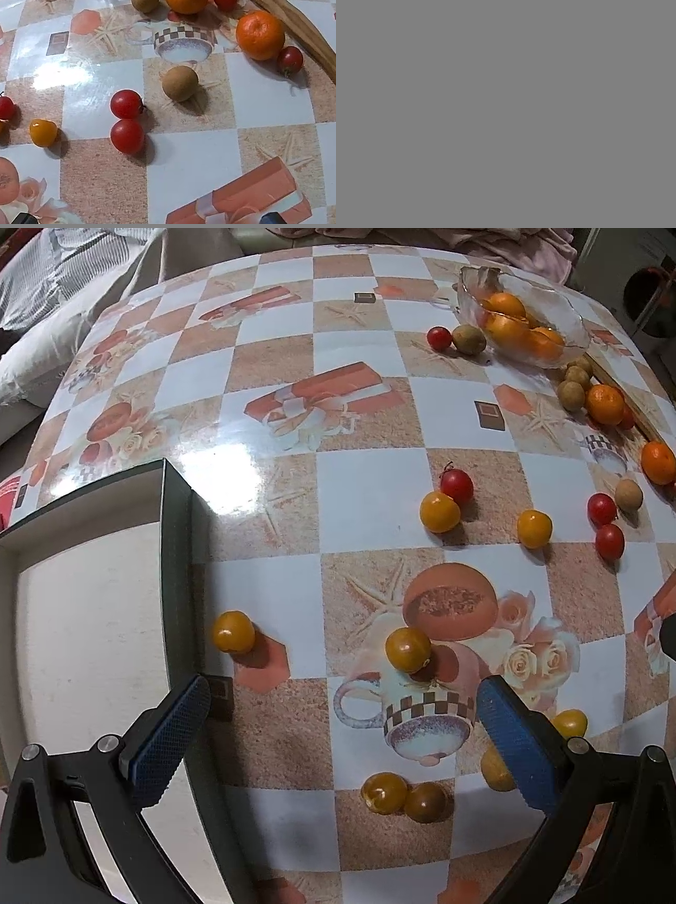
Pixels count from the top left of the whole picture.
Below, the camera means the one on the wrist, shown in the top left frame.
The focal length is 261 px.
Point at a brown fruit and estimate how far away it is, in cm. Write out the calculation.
Position in the image: (180, 83)
Opposite edges: (166, 95), (194, 71)
Apparent size = sqrt((194 - 166)^2 + (95 - 71)^2) = 37 px
Physical size ≈ 2.6 cm
Distance = focal length * physical size / apparent size = 261 * 2.6 / 37 = 18.3 cm
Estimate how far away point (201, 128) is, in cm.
18.2
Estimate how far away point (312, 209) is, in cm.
15.7
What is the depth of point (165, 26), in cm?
20.8
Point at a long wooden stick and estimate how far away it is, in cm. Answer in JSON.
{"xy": [315, 38], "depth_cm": 17.5}
